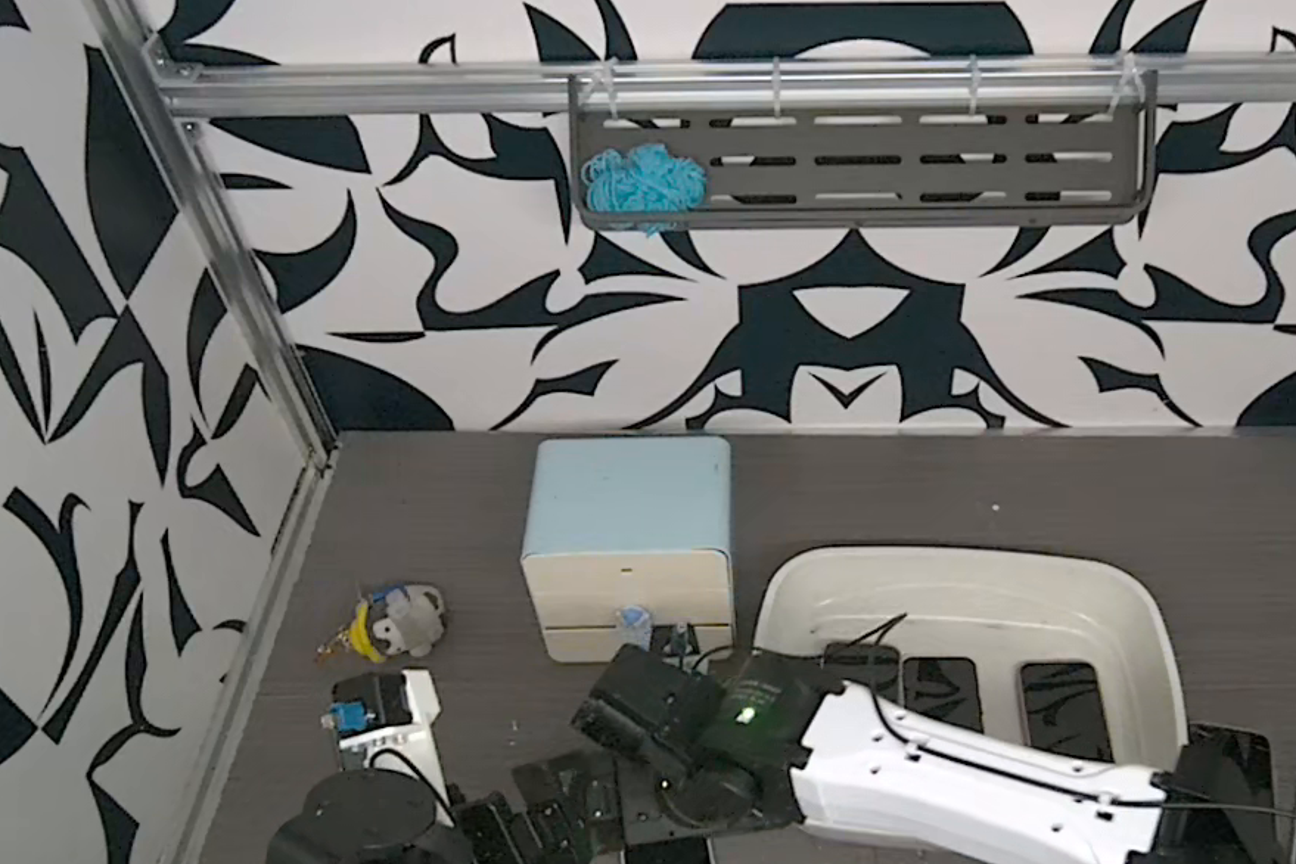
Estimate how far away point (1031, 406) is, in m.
1.245
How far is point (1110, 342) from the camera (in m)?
1.182
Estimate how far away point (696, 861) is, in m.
0.907
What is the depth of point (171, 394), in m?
1.000
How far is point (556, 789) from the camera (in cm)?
60.6
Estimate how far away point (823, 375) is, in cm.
120.9
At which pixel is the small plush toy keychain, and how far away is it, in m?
(401, 622), 1.014 m
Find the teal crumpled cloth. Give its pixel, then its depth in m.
(648, 183), 0.922 m
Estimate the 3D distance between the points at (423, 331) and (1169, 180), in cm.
75.1
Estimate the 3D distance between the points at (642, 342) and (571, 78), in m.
0.306
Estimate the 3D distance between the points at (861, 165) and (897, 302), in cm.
20.7
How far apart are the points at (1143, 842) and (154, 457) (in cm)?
88.2
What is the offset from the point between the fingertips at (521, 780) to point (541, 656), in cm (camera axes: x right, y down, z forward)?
-5.9, -4.6, 32.3
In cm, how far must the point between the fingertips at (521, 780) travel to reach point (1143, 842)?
38.1
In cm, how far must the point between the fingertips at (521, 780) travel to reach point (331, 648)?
42.7
